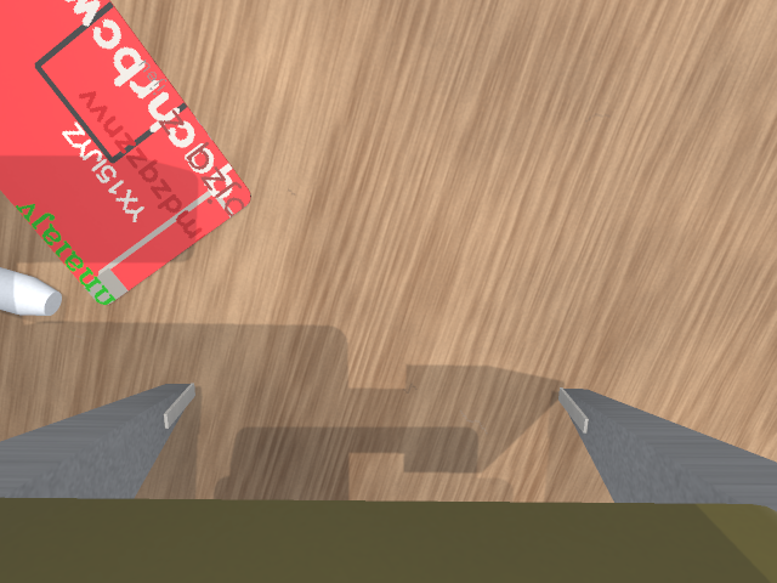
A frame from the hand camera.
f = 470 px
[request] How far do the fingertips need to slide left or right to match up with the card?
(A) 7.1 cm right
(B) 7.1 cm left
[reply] (B)
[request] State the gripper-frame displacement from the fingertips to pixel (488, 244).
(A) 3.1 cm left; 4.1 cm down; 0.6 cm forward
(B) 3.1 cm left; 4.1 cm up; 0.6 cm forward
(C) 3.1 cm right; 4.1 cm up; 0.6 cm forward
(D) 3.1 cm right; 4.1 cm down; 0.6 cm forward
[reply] (C)
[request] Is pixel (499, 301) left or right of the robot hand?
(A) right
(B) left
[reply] (A)
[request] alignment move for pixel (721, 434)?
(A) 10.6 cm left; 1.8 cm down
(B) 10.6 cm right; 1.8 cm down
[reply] (B)
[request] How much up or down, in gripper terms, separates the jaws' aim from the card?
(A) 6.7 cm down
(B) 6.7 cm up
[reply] (B)
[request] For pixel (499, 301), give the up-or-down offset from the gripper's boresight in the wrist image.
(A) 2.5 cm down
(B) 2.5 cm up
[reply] (B)
